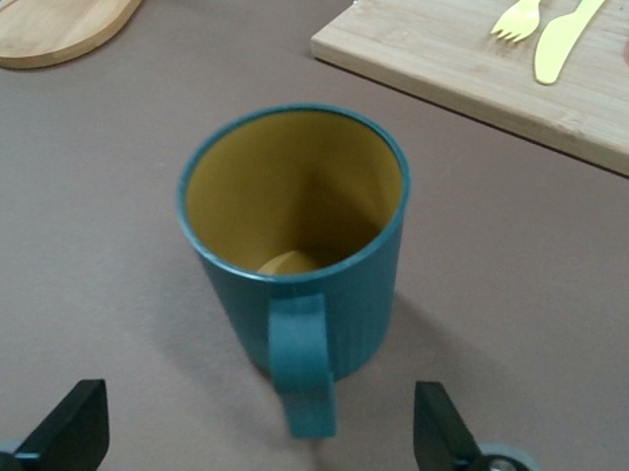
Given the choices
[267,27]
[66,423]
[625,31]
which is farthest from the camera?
[267,27]

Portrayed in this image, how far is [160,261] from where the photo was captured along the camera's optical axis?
0.285m

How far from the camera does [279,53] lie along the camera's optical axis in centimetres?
39.9

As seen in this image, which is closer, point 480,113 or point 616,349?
point 616,349

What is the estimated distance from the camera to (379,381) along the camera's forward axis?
0.236 meters

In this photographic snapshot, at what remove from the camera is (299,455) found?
0.219 metres

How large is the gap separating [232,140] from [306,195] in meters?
0.051

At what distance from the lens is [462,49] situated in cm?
35.6

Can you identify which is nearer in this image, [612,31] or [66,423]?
[66,423]

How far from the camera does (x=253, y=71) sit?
38.6 centimetres

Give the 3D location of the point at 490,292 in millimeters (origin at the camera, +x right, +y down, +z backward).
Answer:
(86, 28, -259)

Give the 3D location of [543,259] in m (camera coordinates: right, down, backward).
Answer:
(0.115, 0.012, -0.268)

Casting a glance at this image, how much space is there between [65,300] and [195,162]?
135 millimetres

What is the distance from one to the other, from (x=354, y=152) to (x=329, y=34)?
0.202 meters

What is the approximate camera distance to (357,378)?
238 millimetres

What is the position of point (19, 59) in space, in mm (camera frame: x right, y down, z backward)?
(-241, -144, -409)

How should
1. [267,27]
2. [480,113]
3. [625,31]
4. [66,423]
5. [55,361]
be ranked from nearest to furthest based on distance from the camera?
[66,423]
[55,361]
[480,113]
[625,31]
[267,27]

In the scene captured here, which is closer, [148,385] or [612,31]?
[148,385]

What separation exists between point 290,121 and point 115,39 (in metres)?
0.299

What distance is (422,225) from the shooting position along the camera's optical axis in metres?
0.287

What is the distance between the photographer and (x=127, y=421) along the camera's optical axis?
0.762 ft

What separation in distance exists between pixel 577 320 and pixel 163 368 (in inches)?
7.64

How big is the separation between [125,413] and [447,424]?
0.162 m
